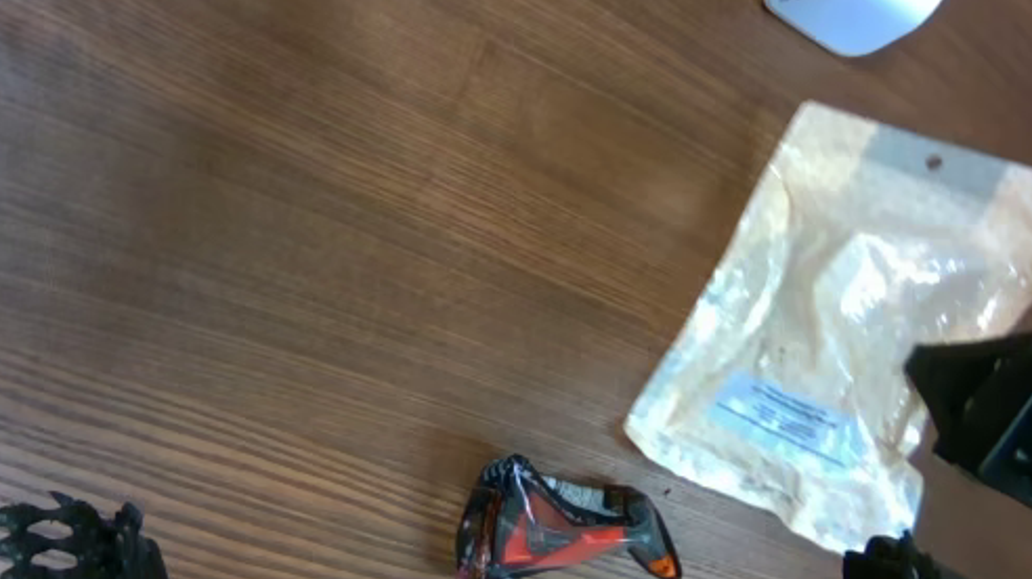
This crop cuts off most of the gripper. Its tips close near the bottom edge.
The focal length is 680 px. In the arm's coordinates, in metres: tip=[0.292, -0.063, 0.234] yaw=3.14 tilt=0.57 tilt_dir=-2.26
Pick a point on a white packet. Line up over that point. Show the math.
White packet: at (907, 236)
Going straight down, the gripper lands at: (319, 390)
Offset right in the picture ≈ 0.283 m
Offset up in the picture ≈ 0.079 m
Picture right, in the arm's axes = (cos(yaw), sin(yaw)) = (cos(3.14), sin(3.14)) = (-1.000, 0.002)
Picture up, in the arm's axes = (-sin(yaw), cos(yaw)) = (-0.002, -1.000)
Move = offset right * picture right + offset up * picture up = 0.283 * (-1.000, 0.002) + 0.079 * (-0.002, -1.000) = (-0.283, -0.078) m
Goal = tip + move = (0.292, -0.063) + (-0.283, -0.078) = (0.009, -0.141) m
Distance to move = sqrt((-0.283)^2 + (-0.078)^2) = 0.294 m
Lined up before moving (within 0.02 m)? 0.294 >= 0.02, so no
